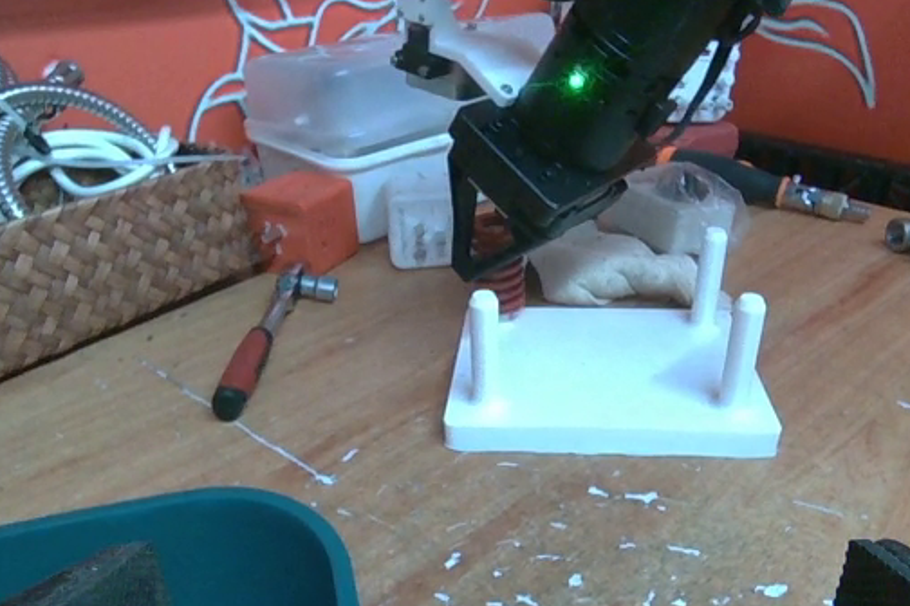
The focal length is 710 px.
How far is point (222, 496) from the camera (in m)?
0.223
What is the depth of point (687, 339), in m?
0.398
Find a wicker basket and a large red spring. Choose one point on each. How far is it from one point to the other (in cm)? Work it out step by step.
Wicker basket: at (6, 296), depth ≈ 38.1 cm
Large red spring: at (492, 229), depth ≈ 38.6 cm
Difference in the image plane ≈ 26.8 cm
Depth difference = 38.6 − 38.1 = 0.5 cm
Total distance = √(difference in the image plane² + depth difference²) = √(26.8² + 0.5²) = 26.8 cm
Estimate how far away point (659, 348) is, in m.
0.391
